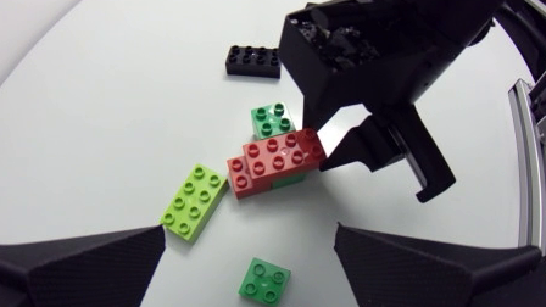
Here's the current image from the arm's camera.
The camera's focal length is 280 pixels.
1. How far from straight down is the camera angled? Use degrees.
28
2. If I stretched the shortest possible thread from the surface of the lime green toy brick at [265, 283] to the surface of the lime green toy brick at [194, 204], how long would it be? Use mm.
49
